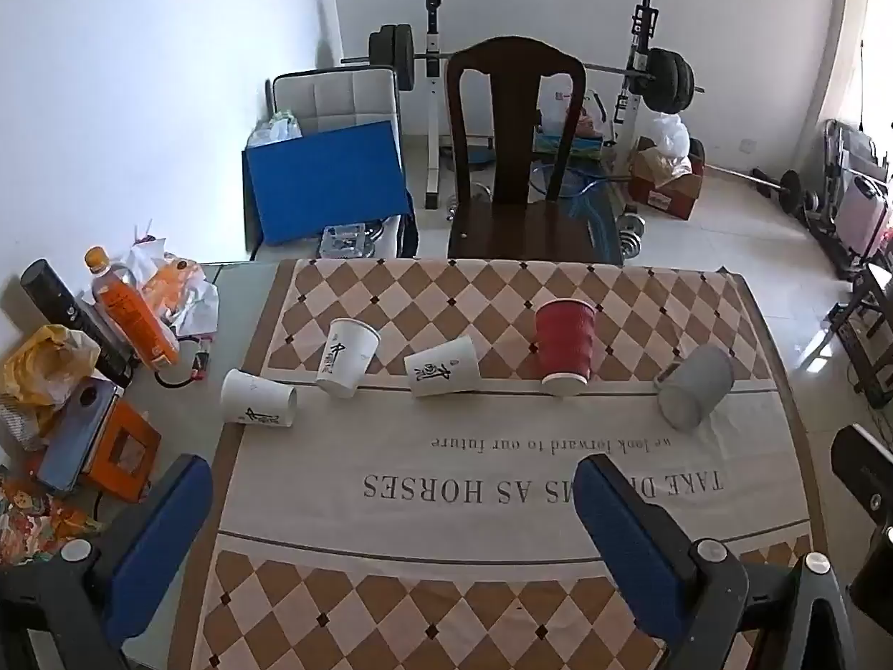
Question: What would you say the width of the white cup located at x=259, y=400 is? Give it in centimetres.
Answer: about 5.9 centimetres

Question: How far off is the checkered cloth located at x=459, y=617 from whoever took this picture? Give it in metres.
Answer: about 0.397 metres

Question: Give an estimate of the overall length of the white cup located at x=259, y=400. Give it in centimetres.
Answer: about 9.8 centimetres

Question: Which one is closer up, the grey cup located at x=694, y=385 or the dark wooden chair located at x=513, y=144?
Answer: the grey cup

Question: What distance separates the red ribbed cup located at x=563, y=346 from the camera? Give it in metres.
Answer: about 0.528 metres

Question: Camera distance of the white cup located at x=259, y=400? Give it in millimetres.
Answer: about 528 millimetres

